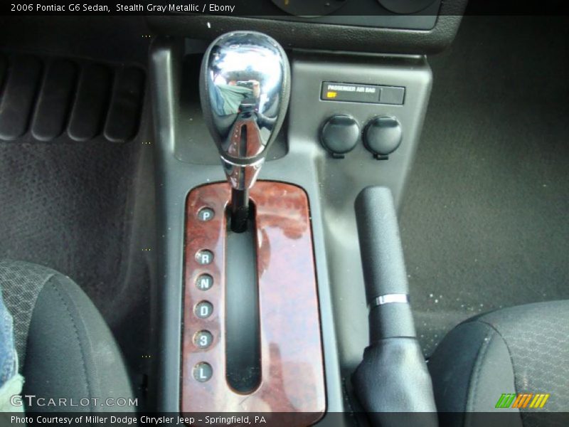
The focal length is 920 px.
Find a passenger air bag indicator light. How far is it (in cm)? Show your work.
Position in the image: (362, 93)
Endpoints: (321, 90), (404, 95)
Span in the image = sqrt((404 - 321)^2 + (95 - 90)^2) = 83 px
Actual span ≈ 6.8 cm
Distance from the camera = focal length * actual span / span in the image = 920 * 6.8 / 83 = 75.4 cm
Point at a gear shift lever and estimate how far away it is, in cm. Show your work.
Position in the image: (244, 107)
Endpoints: (240, 230), (247, 31)
Span in the image = sqrt((247 - 240)^2 + (230 - 31)^2) = 199 px
Actual span ≈ 12.2 cm
Distance from the camera = focal length * actual span / span in the image = 920 * 12.2 / 199 = 56.4 cm
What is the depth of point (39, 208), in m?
0.946
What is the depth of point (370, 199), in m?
0.705
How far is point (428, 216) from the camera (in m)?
1.002
